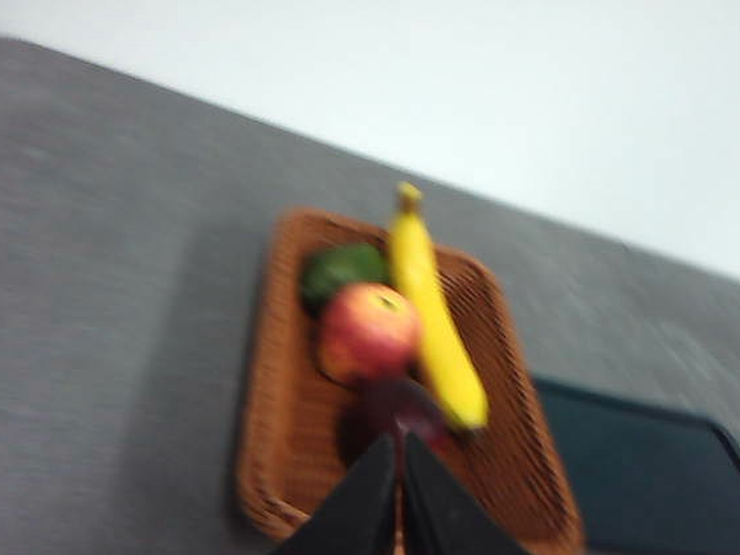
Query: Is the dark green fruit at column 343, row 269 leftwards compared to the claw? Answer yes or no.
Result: Yes.
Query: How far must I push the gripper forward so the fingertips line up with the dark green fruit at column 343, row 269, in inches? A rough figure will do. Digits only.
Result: 13
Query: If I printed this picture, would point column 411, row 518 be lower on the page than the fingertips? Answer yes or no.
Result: Yes.
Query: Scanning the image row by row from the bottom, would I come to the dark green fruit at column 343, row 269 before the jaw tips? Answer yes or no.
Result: No.
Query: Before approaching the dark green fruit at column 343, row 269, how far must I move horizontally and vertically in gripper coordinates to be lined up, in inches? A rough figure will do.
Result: left by 2, down by 2
